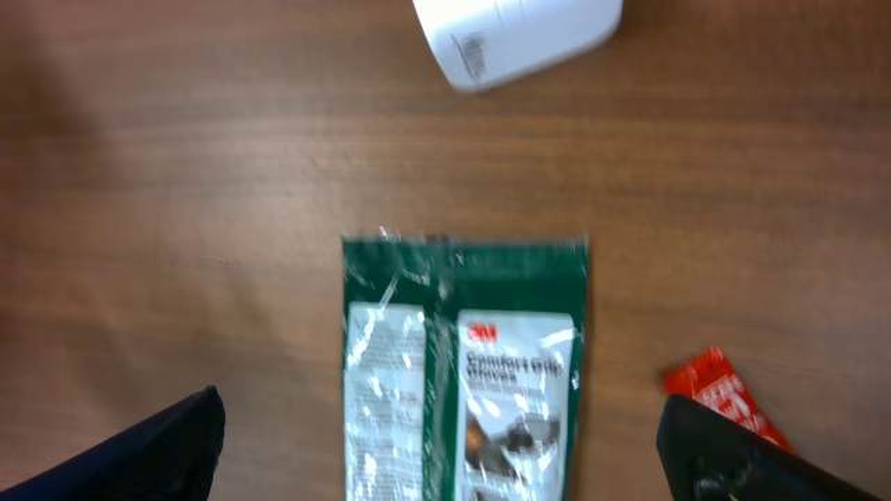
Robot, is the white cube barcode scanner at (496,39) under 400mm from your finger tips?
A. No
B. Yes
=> B
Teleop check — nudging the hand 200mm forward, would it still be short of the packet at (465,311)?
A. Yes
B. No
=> B
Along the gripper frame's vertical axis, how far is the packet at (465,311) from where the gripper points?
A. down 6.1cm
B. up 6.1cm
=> A
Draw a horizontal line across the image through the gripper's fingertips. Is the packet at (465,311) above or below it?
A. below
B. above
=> B
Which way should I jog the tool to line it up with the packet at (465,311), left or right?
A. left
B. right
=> B
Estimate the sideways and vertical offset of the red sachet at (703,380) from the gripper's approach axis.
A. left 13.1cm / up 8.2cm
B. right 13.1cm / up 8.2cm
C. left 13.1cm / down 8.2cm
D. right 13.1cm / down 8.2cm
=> D
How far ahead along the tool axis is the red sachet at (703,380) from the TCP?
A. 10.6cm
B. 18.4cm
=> A
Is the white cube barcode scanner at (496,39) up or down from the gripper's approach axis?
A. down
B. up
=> B
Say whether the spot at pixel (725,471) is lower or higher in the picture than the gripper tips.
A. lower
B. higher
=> A
